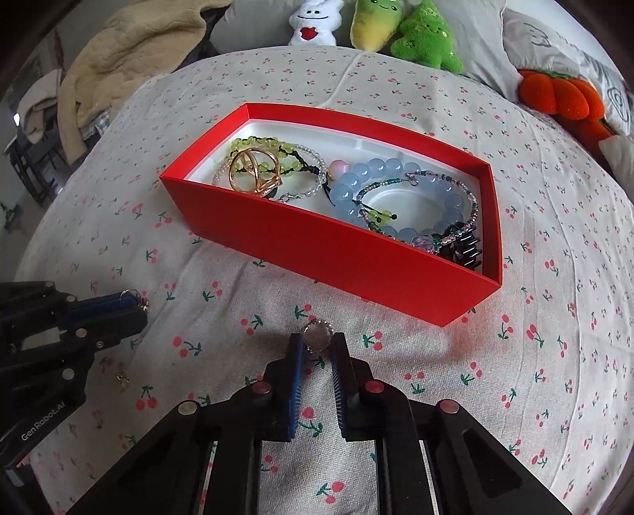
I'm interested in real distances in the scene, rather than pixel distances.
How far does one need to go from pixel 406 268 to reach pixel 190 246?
0.447 feet

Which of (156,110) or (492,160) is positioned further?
(156,110)

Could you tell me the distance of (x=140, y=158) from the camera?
0.690ft

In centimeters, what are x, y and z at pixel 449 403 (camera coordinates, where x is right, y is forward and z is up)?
(4.4, 6.6, -4.2)

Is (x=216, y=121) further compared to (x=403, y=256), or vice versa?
(x=216, y=121)

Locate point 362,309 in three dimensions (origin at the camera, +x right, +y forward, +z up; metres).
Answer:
(0.024, 0.130, -0.017)

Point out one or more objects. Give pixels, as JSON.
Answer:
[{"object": "bed", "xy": [534, 246]}]

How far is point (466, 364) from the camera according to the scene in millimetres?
109

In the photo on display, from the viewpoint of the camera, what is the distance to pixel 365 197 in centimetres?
12.3

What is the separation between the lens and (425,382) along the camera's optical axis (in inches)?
4.26

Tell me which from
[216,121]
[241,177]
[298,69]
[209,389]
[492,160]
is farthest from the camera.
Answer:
[298,69]

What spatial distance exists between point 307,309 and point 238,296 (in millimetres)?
41

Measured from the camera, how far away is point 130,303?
121 millimetres

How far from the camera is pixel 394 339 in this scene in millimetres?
121

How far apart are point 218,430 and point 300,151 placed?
148mm

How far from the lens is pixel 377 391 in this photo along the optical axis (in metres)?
0.074

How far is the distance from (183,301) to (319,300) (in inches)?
3.26

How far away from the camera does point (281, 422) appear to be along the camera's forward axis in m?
0.064
